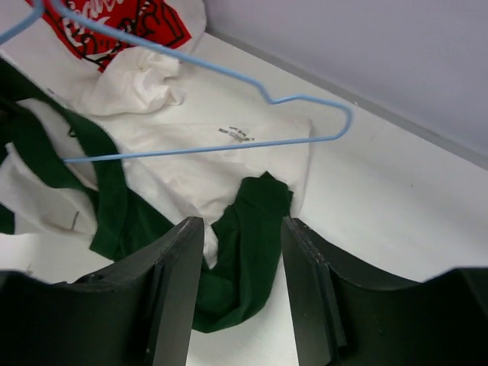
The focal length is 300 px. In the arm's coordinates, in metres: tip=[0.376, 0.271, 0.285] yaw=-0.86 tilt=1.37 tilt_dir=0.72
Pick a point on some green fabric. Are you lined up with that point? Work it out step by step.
Green fabric: pixel (234, 290)
Where the gripper would land if lowered vertically: (262, 298)
Gap right in the image ≈ -0.031 m
Gap up in the image ≈ 0.007 m
Image right, in the arm's axes = (cos(yaw), sin(yaw)) = (cos(-0.86), sin(-0.86)) = (0.652, -0.758)
Image up, in the arm's axes = (-sin(yaw), cos(yaw)) = (0.758, 0.652)
Move = gap right × image right + gap up × image up = -0.031 × (0.652, -0.758) + 0.007 × (0.758, 0.652) = (-0.015, 0.028) m
Goal = tip + move = (0.376, 0.271) + (-0.015, 0.028) = (0.361, 0.299) m
Length of the move = √((-0.015)² + 0.028²) = 0.032 m
Lined up (within 0.02 m)? 0.032 ≥ 0.02, so no
